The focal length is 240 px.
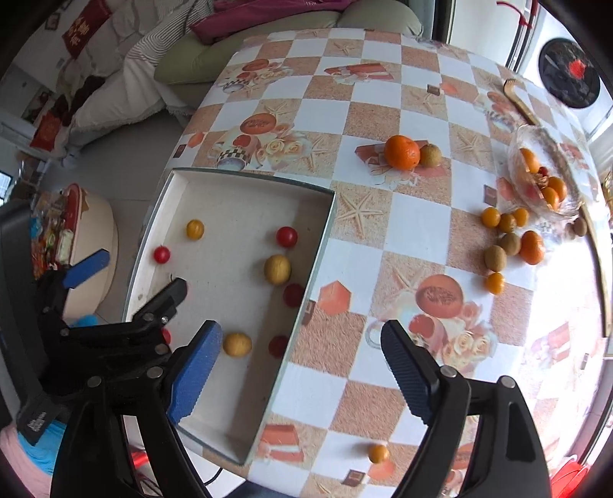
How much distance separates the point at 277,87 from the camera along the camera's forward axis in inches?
11.25

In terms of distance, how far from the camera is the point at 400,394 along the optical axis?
0.187m

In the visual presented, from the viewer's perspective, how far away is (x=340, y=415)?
0.196 meters

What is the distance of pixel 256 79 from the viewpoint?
30.2cm

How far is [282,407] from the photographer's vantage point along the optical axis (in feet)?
0.685

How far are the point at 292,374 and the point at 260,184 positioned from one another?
19.7cm

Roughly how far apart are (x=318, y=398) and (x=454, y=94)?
1.415 feet

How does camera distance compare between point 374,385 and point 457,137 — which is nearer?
point 374,385

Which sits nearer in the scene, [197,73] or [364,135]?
[364,135]

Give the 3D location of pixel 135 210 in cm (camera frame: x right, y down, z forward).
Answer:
(-94.0, -28.8, 108.1)

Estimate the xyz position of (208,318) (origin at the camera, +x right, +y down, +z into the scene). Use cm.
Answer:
(-10.0, 6.2, 23.7)

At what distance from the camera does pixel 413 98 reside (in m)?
0.236

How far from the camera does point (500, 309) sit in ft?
0.579

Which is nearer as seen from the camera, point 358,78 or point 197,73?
point 358,78

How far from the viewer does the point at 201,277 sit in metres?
0.248

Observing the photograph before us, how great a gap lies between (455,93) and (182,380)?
425mm

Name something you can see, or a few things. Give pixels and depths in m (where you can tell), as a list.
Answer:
- small brown fruit (430,155): 0.199 m
- checkered bench (383,115): 0.241 m
- glass bowl (544,180)
- orange (401,152): 0.199 m

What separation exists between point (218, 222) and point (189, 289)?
84 mm
